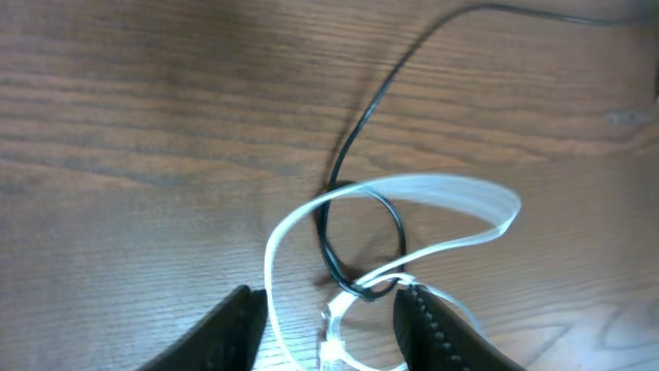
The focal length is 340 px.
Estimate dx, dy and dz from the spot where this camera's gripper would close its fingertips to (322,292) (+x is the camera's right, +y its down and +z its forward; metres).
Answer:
(-0.006, 0.050, 0.169)

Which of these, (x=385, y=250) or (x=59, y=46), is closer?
(x=59, y=46)

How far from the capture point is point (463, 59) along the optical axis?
0.312 meters

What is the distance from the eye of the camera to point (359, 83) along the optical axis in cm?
27.5

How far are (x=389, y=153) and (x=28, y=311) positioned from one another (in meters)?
0.268

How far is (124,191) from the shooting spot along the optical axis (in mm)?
217

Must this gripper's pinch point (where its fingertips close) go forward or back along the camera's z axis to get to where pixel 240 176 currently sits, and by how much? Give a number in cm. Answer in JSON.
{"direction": "forward", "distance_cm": 14.7}

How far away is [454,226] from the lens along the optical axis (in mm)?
307

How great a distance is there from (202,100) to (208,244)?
0.101 m

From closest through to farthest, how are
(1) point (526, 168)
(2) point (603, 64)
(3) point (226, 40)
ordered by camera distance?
(3) point (226, 40)
(1) point (526, 168)
(2) point (603, 64)

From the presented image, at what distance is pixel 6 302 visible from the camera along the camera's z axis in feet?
0.645

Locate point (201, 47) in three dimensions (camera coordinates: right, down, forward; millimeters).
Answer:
(-92, -97, 233)

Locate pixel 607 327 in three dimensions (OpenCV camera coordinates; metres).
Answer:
(0.317, 0.163, 0.381)

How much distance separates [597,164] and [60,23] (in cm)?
50.7

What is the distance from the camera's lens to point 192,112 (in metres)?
0.231

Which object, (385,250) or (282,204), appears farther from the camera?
(385,250)

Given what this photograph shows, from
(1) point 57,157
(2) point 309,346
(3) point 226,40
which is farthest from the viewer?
(2) point 309,346

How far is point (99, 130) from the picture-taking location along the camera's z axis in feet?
0.697

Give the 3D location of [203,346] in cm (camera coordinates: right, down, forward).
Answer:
(-2.4, 3.0, 6.1)

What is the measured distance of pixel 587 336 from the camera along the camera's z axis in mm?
370

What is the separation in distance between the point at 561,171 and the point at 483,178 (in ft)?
0.356

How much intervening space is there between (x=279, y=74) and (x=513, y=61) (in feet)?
0.784

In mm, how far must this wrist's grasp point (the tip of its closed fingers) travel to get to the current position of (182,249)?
169

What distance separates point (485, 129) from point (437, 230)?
110mm

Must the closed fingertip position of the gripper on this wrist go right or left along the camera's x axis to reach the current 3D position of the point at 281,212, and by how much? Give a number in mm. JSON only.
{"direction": "left", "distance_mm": 37}

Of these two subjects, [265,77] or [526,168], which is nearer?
[265,77]

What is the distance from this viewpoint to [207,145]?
23.5cm
